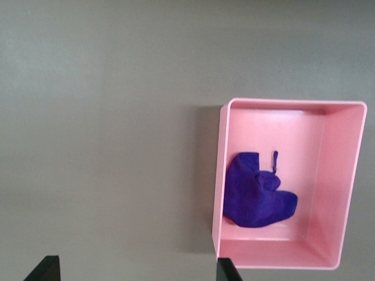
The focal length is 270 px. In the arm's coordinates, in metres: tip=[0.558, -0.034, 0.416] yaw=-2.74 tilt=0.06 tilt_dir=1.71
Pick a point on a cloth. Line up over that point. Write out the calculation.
Cloth: at (253, 199)
Spot straight below the gripper: (155, 160)
Offset right in the picture ~ 0.202 m
Offset up in the picture ~ -0.078 m
Picture right, in the arm's axes = (cos(yaw), sin(yaw)) = (cos(-2.74), sin(-2.74)) = (-0.920, -0.391)
Picture up, in the arm's axes = (-sin(yaw), cos(yaw)) = (0.391, -0.920)
Move = offset right * picture right + offset up * picture up = 0.202 * (-0.920, -0.391) + (-0.078) * (0.391, -0.920) = (-0.216, -0.007) m
Goal = tip + move = (0.558, -0.034) + (-0.216, -0.007) = (0.342, -0.041) m
Distance to move = sqrt((-0.216)**2 + (-0.007)**2) = 0.216 m
Lined up before the move (within 0.02 m)? 0.216 >= 0.02, so no
